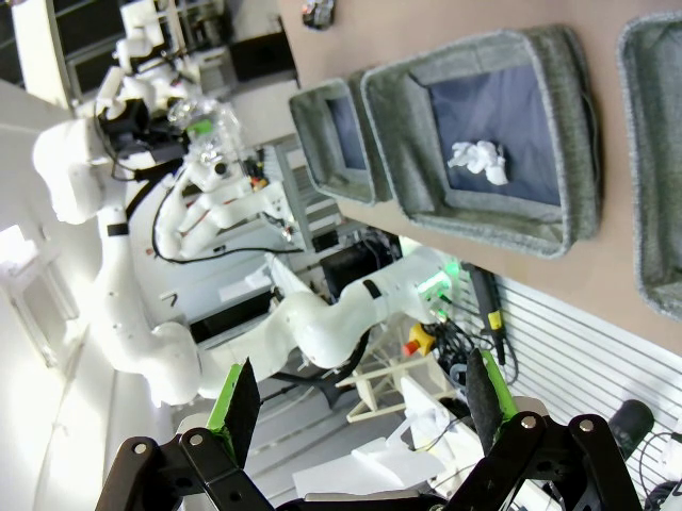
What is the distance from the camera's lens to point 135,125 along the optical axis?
50.6 centimetres

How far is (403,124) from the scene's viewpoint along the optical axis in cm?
53.4

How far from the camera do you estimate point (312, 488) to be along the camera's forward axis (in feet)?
3.863

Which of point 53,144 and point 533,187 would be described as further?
point 53,144

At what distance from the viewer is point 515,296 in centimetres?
74.0

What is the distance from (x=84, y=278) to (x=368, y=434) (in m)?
3.447

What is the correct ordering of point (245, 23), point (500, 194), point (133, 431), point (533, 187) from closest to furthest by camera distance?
point (533, 187) < point (500, 194) < point (133, 431) < point (245, 23)

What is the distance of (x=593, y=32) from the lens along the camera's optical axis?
25.2 cm

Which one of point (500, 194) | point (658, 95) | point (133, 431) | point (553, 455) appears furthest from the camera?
point (133, 431)

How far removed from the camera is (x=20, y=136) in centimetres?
288.3

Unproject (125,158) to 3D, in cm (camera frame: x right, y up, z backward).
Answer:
(-34.4, 17.2, -54.3)

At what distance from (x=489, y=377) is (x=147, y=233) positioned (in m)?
6.294

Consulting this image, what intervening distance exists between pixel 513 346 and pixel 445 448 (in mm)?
409

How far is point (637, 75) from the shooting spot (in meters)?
0.188

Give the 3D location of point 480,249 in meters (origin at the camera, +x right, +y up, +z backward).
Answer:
(0.209, 0.024, -0.561)

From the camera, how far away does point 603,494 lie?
0.209ft

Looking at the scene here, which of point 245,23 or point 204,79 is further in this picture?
point 245,23

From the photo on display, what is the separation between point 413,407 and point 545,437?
3.863 feet

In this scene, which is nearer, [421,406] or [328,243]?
[421,406]

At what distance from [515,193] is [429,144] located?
155mm

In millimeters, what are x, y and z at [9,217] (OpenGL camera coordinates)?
(-2674, 385, -2310)

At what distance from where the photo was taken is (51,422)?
6.138 feet

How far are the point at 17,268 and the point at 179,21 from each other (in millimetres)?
3372
